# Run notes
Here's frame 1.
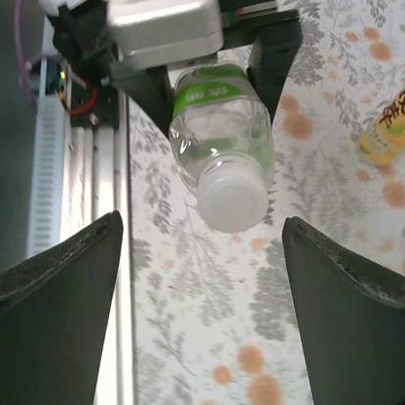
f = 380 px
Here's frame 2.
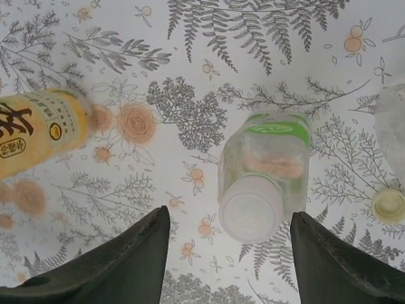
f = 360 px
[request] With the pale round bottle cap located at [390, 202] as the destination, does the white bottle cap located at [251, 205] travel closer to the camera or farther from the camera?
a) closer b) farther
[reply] b
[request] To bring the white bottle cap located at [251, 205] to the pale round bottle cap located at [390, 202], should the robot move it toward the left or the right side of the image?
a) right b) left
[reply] a
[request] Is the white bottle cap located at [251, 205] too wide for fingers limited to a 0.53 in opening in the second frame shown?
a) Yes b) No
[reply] a
